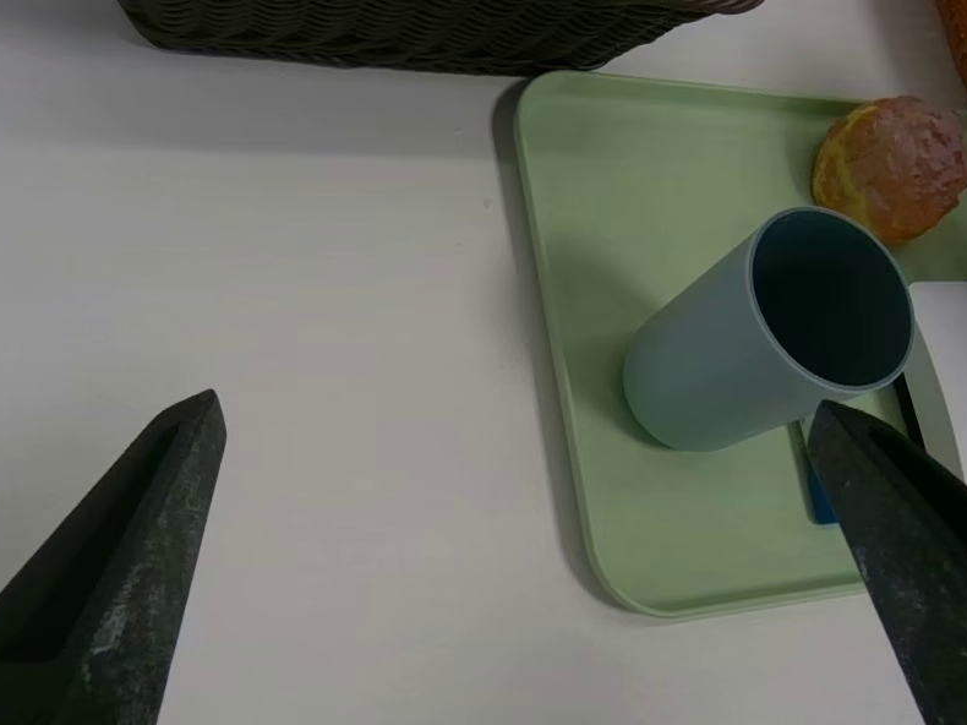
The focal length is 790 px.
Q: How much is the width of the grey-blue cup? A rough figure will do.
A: about 67 mm
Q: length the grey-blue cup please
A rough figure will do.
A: about 113 mm
